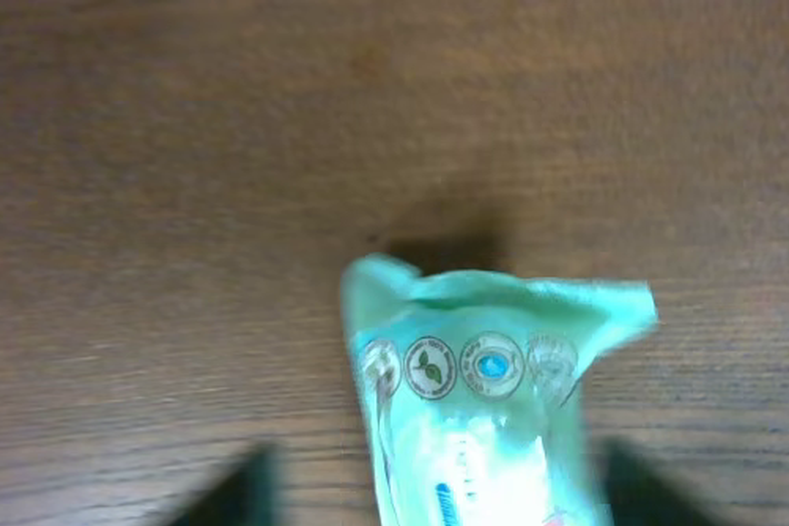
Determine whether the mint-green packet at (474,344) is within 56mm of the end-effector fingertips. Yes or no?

Yes.

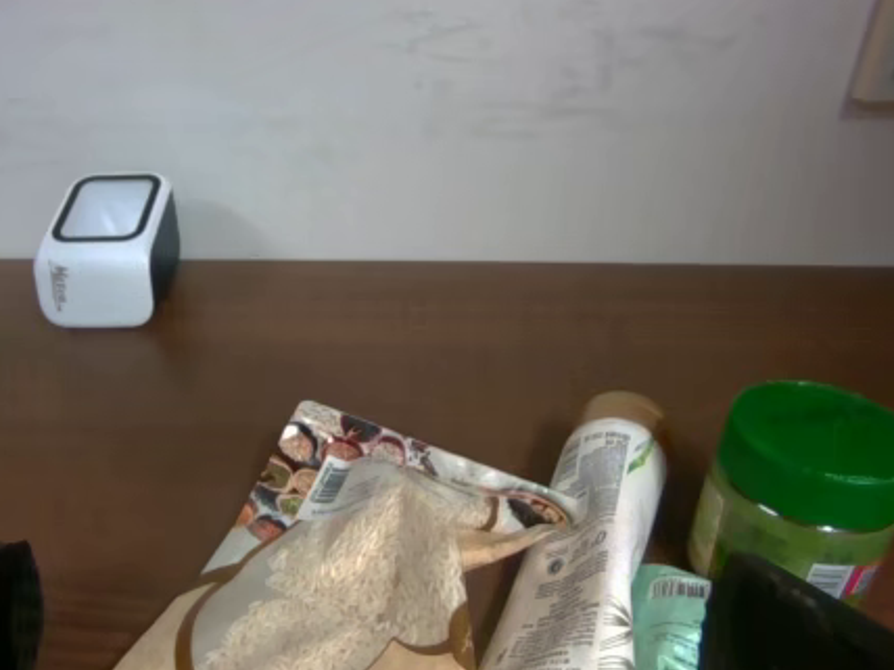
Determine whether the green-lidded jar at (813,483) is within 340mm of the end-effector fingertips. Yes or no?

Yes.

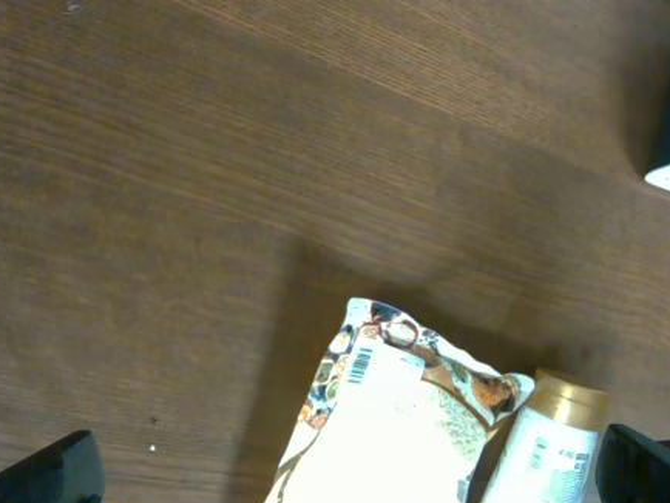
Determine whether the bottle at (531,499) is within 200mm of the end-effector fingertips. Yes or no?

No.

